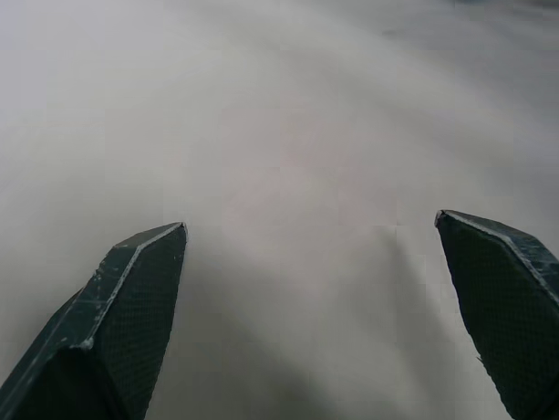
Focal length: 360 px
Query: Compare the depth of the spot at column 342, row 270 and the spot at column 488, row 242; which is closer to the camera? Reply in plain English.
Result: The closer one is the spot at column 488, row 242.
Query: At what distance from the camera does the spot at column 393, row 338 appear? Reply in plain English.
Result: 9.9 cm, roughly.
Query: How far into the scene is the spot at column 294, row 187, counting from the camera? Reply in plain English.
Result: Looks like 13.0 cm.
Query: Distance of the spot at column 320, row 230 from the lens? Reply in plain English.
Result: About 12.0 cm from the camera.
